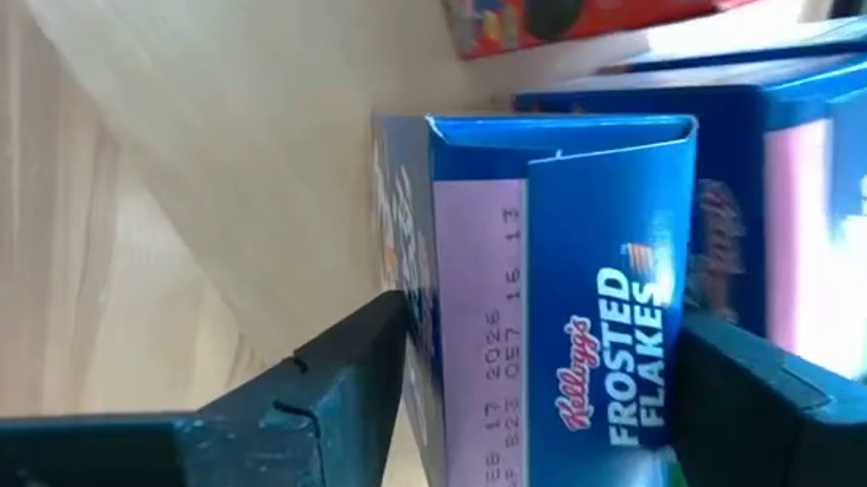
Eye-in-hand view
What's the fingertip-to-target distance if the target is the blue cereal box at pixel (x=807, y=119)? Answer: 63 millimeters
